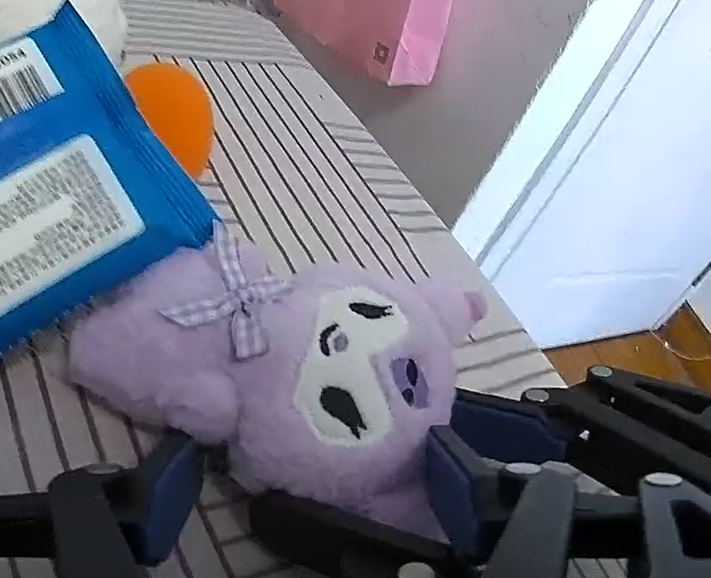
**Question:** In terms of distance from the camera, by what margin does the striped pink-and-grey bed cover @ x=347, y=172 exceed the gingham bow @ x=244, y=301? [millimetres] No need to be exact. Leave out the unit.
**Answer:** 138

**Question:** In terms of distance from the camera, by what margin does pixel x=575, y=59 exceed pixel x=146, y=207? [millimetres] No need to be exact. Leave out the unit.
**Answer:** 547

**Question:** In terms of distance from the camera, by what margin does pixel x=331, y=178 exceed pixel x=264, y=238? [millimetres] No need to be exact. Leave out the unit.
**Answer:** 47

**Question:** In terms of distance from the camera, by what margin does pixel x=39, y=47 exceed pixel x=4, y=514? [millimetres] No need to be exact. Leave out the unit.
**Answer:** 70

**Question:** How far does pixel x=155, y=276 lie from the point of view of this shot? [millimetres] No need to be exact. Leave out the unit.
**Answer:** 158

